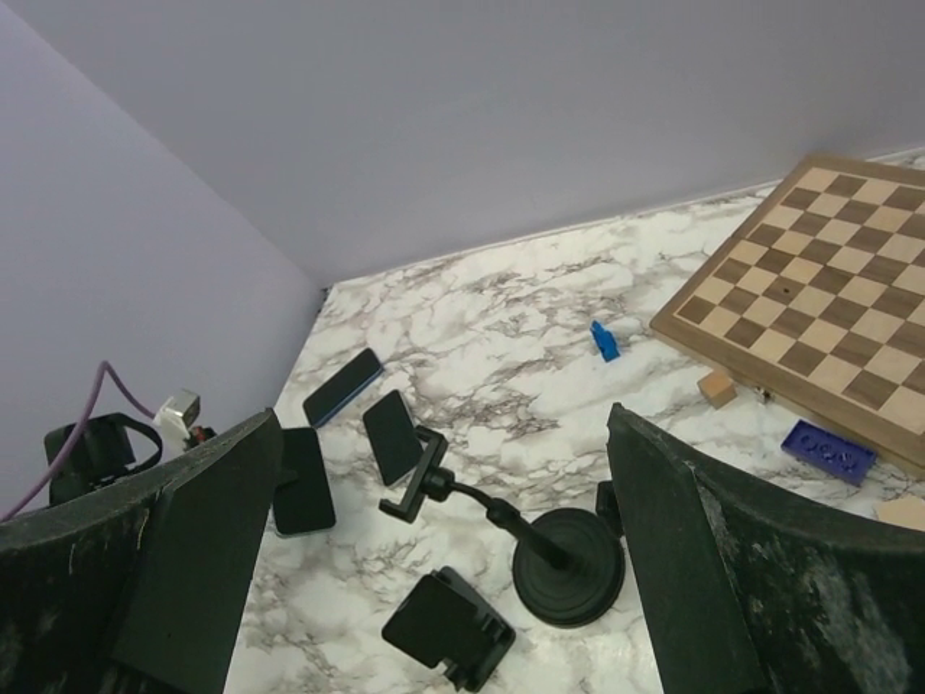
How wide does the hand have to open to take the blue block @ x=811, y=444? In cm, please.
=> 3.2 cm
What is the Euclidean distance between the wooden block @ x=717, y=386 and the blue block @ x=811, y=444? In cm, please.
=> 9.5 cm
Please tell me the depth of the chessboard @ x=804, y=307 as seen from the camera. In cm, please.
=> 55.1 cm
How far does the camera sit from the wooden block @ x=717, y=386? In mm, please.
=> 552 mm
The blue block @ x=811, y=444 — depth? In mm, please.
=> 492 mm
